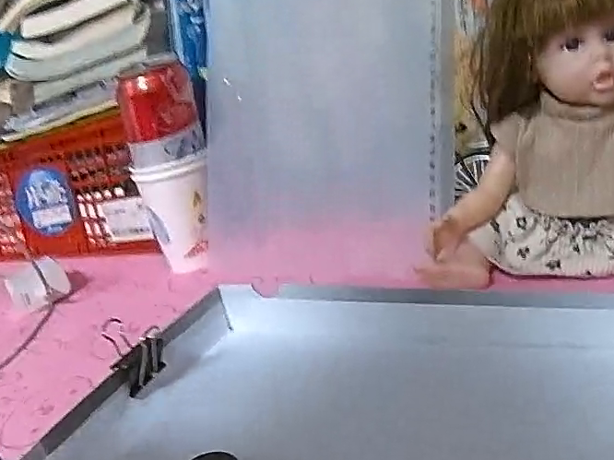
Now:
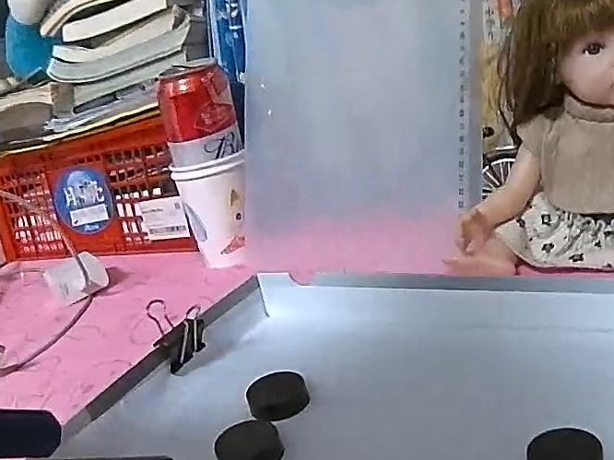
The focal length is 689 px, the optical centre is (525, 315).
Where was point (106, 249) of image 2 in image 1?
[69, 251]
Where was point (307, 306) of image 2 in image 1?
[272, 319]
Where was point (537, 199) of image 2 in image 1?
[512, 201]
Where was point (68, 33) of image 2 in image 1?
[27, 29]
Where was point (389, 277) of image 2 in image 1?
[357, 289]
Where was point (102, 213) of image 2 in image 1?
[65, 214]
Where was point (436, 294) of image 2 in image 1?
[406, 308]
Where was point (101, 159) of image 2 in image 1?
[63, 159]
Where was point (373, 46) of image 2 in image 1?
[340, 40]
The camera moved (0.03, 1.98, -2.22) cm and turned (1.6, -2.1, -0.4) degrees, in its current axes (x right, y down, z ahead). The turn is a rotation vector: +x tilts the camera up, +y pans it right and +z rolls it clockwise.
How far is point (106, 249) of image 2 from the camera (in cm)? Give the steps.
Match in image 1: (69, 251)
Lens distortion: too large to triangulate
Depth ≈ 67.1 cm
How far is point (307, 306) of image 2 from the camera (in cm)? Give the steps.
Match in image 1: (272, 319)
Lens distortion: too large to triangulate
Depth ≈ 44.6 cm
